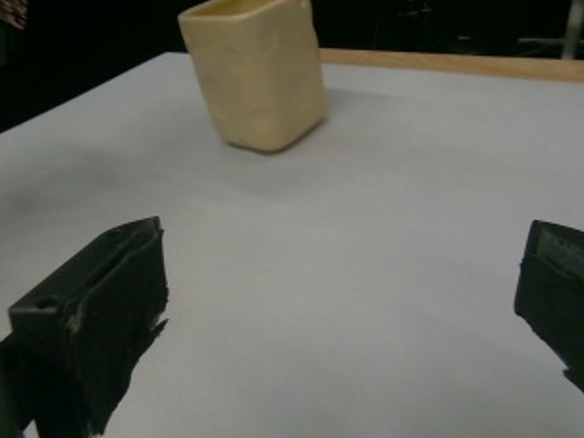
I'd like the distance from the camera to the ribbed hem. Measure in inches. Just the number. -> not in the image
